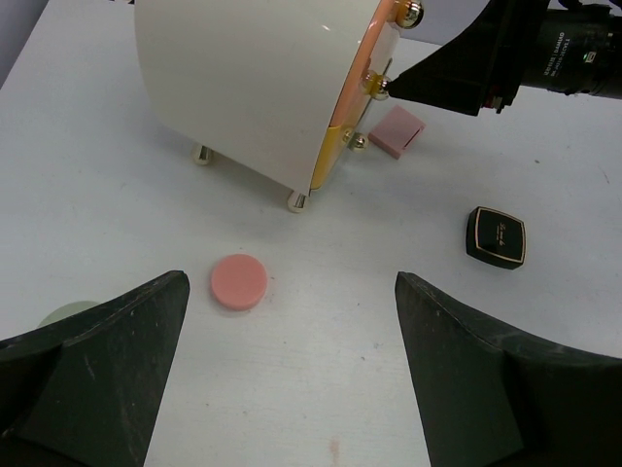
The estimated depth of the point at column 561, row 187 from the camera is 532 mm.
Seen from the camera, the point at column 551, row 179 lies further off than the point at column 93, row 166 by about 113 mm.
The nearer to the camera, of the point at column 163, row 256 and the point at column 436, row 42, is the point at column 163, row 256.
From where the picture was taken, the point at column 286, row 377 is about 361 mm away.
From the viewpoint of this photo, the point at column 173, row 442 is 323 mm away.
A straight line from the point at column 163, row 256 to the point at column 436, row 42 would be 546 mm long.
